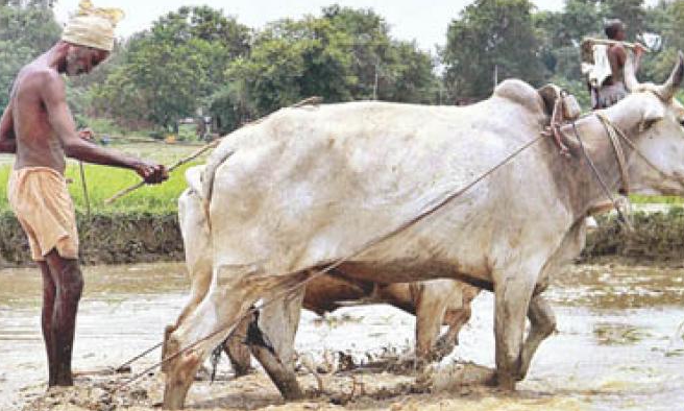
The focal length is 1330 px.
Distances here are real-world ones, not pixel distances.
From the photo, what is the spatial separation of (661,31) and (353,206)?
56.2 m

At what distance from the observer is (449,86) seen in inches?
2064

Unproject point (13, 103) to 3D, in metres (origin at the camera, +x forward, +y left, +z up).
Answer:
(6.95, 1.72, 0.53)

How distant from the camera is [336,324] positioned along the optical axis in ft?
37.3

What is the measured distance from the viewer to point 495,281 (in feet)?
23.4

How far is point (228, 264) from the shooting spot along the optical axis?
6.91m

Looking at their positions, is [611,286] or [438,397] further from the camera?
[611,286]

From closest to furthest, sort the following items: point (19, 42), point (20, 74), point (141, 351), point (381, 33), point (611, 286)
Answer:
point (20, 74) < point (141, 351) < point (611, 286) < point (381, 33) < point (19, 42)

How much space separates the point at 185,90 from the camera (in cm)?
5464

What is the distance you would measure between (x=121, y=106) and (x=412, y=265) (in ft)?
165

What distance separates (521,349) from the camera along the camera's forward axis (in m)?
7.38

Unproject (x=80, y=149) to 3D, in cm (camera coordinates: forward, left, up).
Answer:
(673, 132, 28)

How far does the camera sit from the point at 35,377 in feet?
28.3

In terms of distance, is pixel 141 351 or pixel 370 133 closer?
pixel 370 133

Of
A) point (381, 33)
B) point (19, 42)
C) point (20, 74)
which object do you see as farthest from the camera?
point (19, 42)

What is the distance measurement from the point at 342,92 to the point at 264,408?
35.9 meters

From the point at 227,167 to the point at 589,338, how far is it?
438cm

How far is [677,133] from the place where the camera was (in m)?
7.74

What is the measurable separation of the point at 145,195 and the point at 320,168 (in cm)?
1171

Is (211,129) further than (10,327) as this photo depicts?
Yes

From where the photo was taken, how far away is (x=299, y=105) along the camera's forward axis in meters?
7.43

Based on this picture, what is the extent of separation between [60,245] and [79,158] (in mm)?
470

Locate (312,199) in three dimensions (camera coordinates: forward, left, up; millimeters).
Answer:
(6875, 153, 30)
